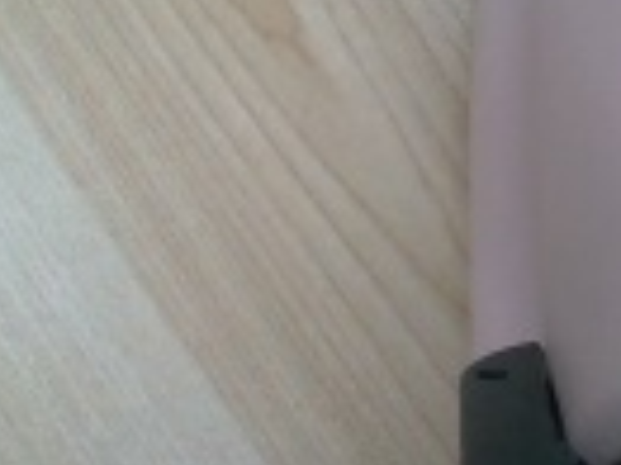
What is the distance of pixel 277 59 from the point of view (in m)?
0.16

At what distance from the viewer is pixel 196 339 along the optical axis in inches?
6.14

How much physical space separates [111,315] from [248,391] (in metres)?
0.02

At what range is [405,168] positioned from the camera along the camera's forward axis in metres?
0.16

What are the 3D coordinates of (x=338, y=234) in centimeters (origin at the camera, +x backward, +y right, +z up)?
(-15.6, 0.5, -0.1)

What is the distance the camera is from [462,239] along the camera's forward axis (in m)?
0.15

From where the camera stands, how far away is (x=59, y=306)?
0.16m

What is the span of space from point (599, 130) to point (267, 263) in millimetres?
83

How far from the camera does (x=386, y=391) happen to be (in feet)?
0.49

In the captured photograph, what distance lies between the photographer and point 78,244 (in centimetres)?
16.2

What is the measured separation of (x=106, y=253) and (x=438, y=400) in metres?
0.05

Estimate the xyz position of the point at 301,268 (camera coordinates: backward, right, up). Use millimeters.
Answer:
(-156, -1, -5)

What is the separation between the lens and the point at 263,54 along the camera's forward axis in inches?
6.44

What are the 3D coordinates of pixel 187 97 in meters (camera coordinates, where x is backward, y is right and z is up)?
(-0.164, -0.018, 0.020)

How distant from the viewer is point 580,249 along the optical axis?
0.08 metres
